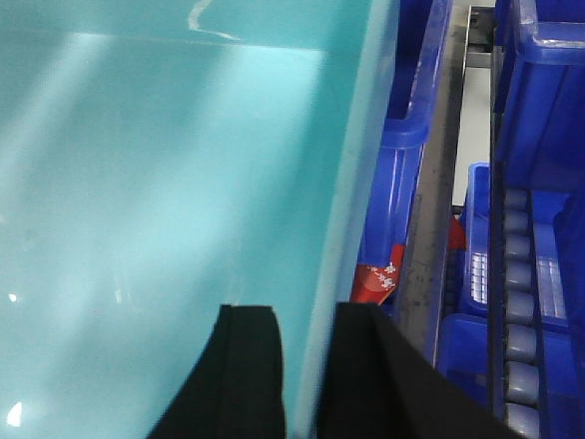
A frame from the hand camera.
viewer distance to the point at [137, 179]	22cm
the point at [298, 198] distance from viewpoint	21cm
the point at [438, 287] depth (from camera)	44cm
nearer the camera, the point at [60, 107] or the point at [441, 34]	the point at [60, 107]
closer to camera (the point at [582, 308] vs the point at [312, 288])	the point at [312, 288]
